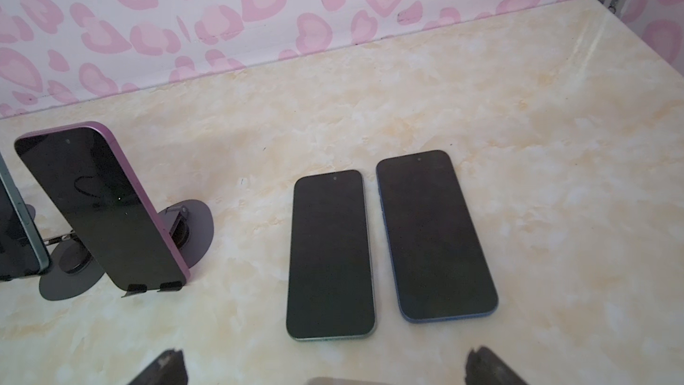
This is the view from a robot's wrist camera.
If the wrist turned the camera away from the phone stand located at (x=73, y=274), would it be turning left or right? Right.
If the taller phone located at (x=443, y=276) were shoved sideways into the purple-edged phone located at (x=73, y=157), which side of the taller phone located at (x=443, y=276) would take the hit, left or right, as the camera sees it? Left.
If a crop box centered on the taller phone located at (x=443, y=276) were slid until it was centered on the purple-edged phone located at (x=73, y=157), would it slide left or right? Left.
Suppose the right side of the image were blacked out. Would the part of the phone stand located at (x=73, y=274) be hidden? No.
